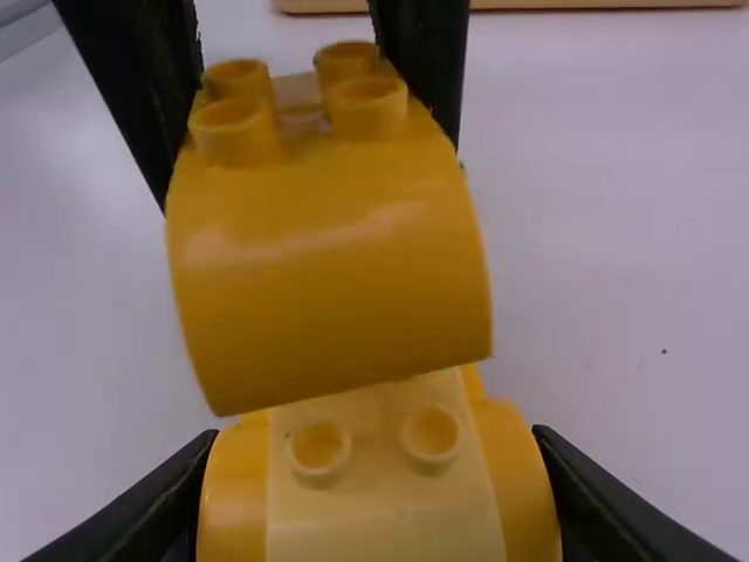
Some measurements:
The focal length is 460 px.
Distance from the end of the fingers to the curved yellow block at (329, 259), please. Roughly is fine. 6 centimeters.
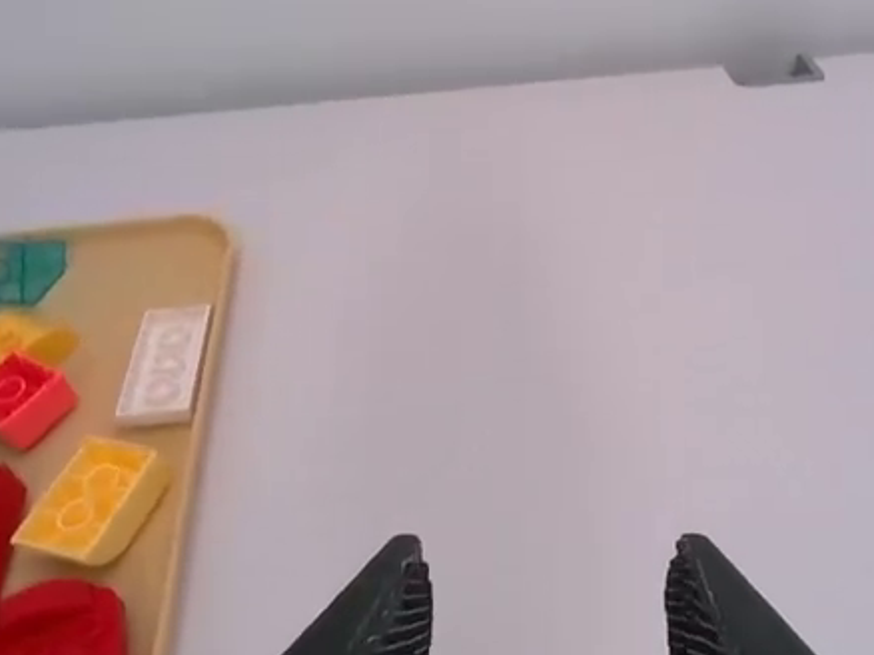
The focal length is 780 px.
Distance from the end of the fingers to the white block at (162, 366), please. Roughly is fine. 32 centimeters.
